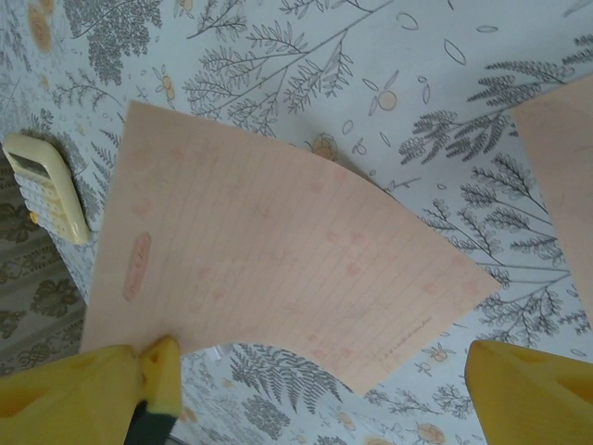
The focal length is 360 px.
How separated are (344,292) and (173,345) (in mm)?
104

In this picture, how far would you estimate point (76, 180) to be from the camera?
0.420 metres

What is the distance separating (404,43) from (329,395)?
255 mm

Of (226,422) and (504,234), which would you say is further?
(226,422)

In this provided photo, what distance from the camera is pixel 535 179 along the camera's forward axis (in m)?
0.149

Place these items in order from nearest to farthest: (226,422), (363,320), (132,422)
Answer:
(132,422), (363,320), (226,422)

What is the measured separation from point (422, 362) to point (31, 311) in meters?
0.635

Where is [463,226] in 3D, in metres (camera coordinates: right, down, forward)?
(0.080, 0.002, 0.175)

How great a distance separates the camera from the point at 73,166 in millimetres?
409

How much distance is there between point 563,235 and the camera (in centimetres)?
15.1

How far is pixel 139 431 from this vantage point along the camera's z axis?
0.163m

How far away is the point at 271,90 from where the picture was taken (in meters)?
0.210

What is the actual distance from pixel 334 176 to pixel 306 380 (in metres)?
0.190

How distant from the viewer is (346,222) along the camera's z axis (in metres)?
0.205

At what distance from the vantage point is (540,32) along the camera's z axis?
0.131m

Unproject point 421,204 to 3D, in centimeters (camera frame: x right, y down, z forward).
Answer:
(6.2, -0.9, 18.3)

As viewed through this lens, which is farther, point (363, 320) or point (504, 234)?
point (363, 320)
